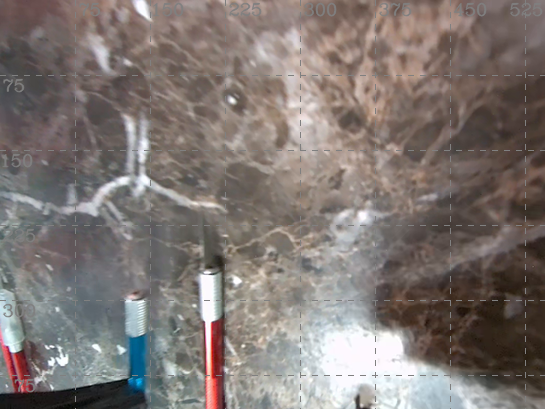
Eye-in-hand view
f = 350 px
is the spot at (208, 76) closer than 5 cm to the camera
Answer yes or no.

no

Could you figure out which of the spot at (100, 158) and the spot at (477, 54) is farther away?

the spot at (100, 158)

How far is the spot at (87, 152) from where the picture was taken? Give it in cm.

about 17.8 cm

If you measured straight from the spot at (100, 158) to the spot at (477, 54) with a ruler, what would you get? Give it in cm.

about 15.8 cm

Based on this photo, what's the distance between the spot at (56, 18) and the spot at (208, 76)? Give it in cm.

about 8.7 cm

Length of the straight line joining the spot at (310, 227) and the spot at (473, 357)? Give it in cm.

about 5.9 cm

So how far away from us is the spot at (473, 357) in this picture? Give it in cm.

about 8.7 cm

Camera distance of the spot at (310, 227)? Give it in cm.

about 11.1 cm

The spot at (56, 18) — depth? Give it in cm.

about 16.6 cm

